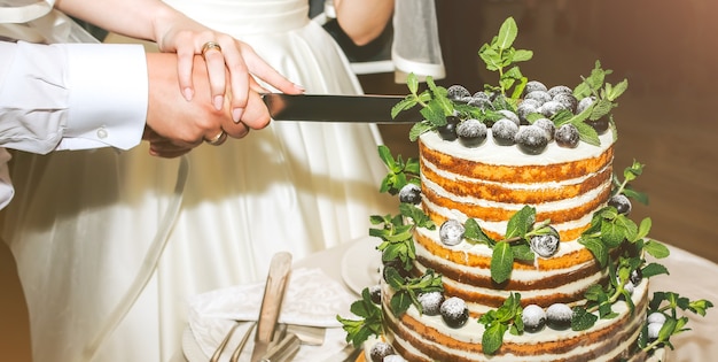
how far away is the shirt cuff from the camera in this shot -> 1190 millimetres
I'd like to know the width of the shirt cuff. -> 75 millimetres
